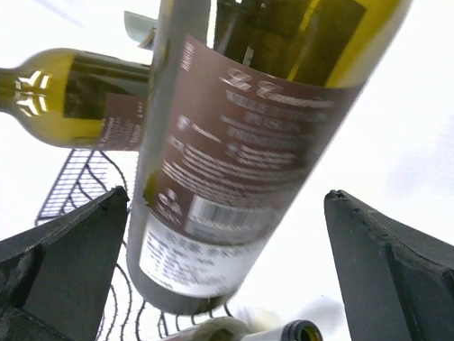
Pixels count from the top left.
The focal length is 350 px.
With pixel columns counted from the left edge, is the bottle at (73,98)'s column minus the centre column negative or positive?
negative
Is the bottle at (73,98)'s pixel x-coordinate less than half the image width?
yes
